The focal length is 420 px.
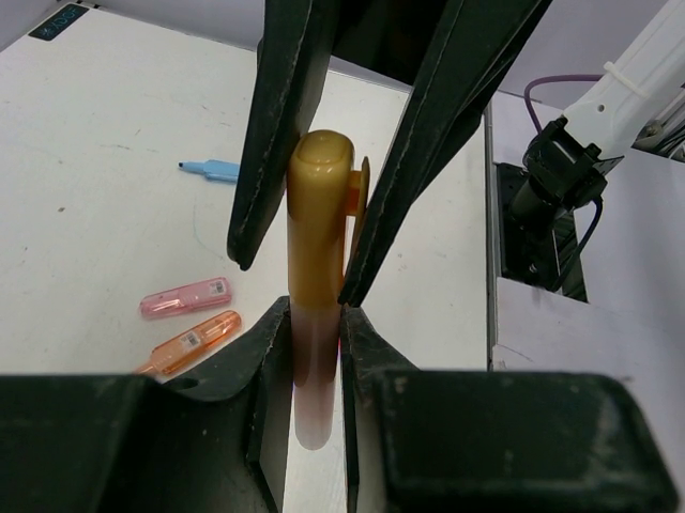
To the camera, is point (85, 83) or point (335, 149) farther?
point (85, 83)

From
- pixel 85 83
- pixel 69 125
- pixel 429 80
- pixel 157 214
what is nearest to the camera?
pixel 429 80

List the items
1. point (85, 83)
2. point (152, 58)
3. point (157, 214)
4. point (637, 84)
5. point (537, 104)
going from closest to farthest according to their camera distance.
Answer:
point (637, 84) → point (157, 214) → point (85, 83) → point (152, 58) → point (537, 104)

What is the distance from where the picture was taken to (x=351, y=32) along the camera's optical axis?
120 mm

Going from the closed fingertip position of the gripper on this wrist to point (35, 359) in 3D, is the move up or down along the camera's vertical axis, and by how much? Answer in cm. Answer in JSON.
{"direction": "down", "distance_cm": 7.0}

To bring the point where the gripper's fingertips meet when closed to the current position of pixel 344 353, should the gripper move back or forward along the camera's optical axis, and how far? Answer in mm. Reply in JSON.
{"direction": "back", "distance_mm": 57}

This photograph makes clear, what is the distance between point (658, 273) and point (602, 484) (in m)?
0.67

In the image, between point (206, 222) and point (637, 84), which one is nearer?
point (637, 84)

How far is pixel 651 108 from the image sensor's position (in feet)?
1.25

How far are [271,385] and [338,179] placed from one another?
1.69 inches

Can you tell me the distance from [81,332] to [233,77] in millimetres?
430

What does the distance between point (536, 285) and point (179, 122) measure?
1.640ft

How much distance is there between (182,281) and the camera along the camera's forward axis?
0.43 metres

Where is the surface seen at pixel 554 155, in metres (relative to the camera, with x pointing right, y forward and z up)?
(0.237, 0.447, 0.113)

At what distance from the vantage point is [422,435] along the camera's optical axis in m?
0.03

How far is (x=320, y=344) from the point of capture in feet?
0.40

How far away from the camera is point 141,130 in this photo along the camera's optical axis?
21.06 inches

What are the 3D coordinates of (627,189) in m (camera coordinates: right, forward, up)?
(0.456, 0.647, 0.110)

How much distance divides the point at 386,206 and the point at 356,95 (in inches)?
24.59

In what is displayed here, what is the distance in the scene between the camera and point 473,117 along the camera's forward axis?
12.1cm

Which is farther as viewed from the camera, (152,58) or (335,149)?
(152,58)

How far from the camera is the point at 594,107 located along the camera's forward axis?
408 millimetres

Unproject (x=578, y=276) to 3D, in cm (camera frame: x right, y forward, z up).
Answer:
(31.1, 53.2, -2.0)

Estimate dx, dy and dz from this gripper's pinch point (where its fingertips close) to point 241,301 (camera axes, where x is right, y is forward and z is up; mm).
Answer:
(-89, 277, -25)

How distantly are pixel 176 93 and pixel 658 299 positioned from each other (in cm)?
70.1

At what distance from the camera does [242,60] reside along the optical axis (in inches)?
25.88

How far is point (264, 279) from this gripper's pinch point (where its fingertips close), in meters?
0.30
